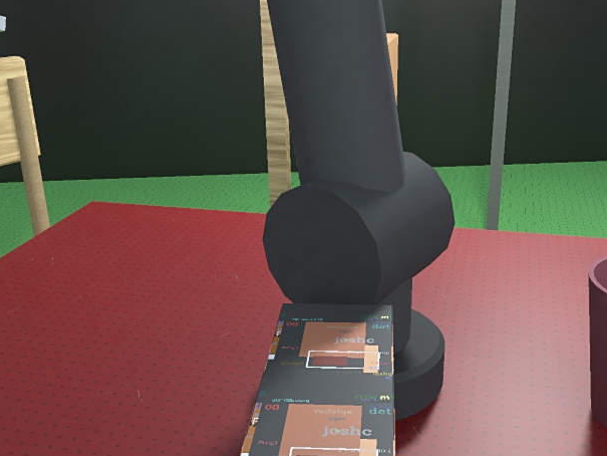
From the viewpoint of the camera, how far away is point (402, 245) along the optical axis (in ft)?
1.374

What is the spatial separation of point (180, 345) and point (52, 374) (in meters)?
0.090

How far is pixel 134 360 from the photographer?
0.534m

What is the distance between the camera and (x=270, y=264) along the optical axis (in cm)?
45.2

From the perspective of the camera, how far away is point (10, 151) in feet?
3.916

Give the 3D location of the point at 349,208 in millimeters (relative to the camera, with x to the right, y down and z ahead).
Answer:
(26, -11, 401)

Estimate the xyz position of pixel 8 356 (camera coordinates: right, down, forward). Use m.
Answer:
(-0.217, 0.094, 0.546)

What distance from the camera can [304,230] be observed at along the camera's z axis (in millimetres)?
426

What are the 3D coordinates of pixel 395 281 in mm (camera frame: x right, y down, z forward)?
(54, 32, 425)

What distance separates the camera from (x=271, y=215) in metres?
0.439

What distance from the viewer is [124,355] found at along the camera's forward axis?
541 millimetres

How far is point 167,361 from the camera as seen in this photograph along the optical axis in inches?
20.91

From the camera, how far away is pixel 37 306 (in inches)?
24.33
